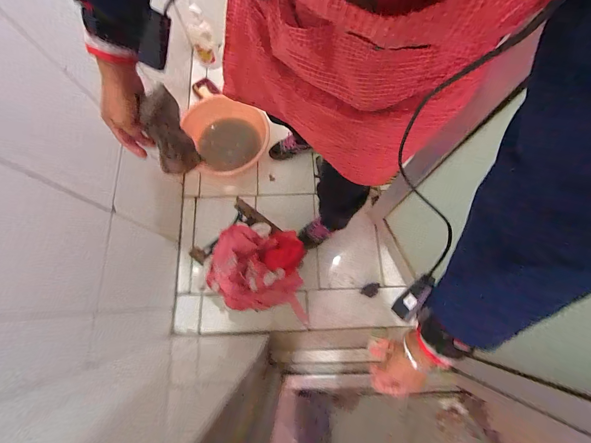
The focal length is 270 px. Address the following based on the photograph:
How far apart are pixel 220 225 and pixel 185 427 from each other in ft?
2.224

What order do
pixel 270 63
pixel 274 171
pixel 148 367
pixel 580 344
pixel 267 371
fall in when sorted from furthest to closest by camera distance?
1. pixel 274 171
2. pixel 267 371
3. pixel 148 367
4. pixel 580 344
5. pixel 270 63

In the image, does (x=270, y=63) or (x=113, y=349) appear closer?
(x=270, y=63)

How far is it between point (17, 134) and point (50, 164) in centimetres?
7.6

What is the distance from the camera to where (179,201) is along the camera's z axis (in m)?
1.077

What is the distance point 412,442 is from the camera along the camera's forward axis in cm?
97.0

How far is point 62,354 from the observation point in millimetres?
546

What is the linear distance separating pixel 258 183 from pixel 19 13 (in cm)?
76.5

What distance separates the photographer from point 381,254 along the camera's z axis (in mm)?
1045

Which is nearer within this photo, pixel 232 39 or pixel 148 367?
pixel 232 39

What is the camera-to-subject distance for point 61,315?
557 mm

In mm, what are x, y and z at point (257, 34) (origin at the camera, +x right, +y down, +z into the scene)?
(-61, -303, 434)

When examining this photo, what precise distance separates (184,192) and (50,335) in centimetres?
66.3

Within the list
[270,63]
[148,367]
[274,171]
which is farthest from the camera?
[274,171]

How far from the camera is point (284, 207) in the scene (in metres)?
1.126

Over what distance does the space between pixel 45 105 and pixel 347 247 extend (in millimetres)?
942

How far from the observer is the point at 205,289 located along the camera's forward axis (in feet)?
3.329

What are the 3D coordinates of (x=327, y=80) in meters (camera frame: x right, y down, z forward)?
(0.047, -0.207, 0.394)

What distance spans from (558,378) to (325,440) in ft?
2.299

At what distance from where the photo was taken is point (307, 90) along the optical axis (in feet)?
1.526

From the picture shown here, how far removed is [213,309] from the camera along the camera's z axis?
989mm

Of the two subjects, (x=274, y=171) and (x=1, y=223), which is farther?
(x=274, y=171)

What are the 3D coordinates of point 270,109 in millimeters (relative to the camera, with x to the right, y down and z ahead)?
(-55, -248, 593)
